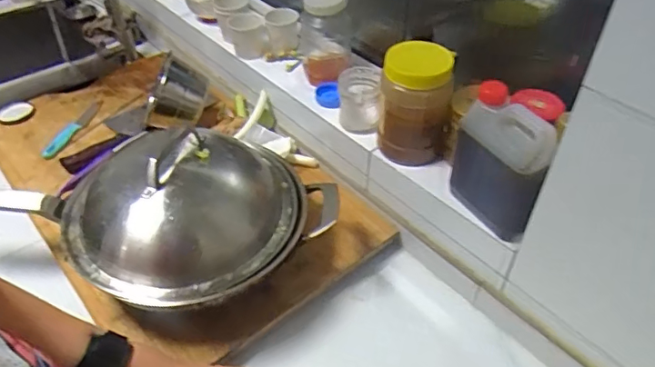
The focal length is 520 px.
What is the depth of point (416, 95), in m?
0.71
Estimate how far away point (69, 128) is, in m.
1.00
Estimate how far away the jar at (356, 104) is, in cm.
82.9
